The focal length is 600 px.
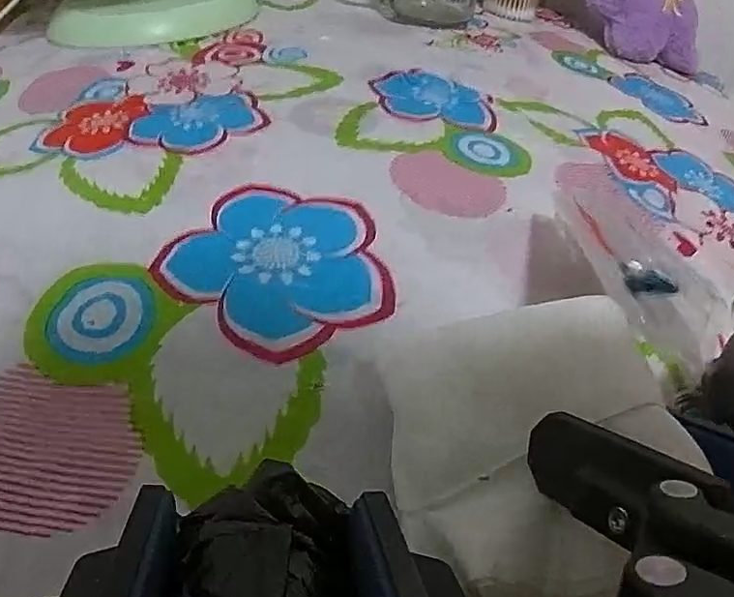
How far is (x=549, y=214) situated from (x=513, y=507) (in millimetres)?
162

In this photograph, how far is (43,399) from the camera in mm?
154

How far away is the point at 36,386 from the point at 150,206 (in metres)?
0.097

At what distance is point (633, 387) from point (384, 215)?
131mm

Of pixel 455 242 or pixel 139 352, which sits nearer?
pixel 139 352

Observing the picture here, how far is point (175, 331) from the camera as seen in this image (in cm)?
18.1

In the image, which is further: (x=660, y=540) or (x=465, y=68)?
(x=465, y=68)

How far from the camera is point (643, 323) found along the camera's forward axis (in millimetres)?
213

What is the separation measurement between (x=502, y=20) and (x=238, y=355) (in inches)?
18.38

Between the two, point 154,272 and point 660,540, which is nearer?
point 660,540

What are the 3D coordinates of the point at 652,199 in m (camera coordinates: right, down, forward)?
(0.153, -0.054, 0.289)

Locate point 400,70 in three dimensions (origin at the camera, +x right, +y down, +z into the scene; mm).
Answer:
(26, -147, 367)

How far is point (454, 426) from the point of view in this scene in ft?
0.466

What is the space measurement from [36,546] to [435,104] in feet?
0.978

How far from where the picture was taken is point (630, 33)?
0.476 meters

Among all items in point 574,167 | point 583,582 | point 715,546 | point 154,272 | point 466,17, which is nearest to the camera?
point 715,546

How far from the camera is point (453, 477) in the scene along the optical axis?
0.138 metres

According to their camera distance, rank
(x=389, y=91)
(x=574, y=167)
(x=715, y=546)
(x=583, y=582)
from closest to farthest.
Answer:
(x=715, y=546), (x=583, y=582), (x=574, y=167), (x=389, y=91)

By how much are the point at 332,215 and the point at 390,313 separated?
0.189 ft

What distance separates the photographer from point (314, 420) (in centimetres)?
16.4

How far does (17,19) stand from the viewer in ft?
1.424

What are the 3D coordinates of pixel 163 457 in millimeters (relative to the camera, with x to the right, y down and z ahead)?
(-53, 42, 148)

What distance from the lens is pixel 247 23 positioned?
419 millimetres
